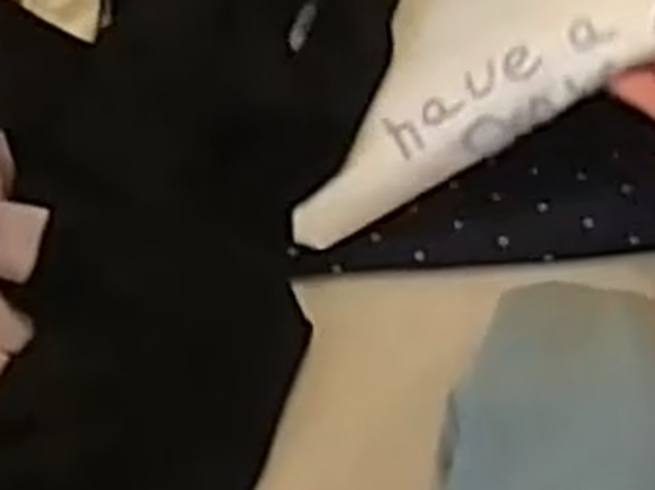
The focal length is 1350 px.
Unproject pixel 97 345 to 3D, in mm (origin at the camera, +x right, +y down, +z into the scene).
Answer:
(-92, 40, 536)

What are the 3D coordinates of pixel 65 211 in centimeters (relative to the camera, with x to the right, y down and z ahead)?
(-10.5, -1.4, 53.9)

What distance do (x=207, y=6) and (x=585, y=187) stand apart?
17.8cm

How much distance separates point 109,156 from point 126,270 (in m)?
0.048

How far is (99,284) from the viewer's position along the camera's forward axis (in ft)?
1.767

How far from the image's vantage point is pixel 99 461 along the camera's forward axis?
1.729ft

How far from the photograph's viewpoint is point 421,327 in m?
0.557

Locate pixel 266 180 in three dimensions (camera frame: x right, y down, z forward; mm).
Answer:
(-26, -27, 564)

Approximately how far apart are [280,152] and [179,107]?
0.151ft

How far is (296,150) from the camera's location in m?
0.564

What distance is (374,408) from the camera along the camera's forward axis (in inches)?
21.27

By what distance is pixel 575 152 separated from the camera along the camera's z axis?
0.592m

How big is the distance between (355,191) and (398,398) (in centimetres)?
8.7

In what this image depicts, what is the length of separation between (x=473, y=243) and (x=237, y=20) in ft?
0.453

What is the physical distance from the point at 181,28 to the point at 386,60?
89 mm

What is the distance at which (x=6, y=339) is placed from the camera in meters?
0.525

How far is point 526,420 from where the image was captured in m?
0.477

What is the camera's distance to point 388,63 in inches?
22.73
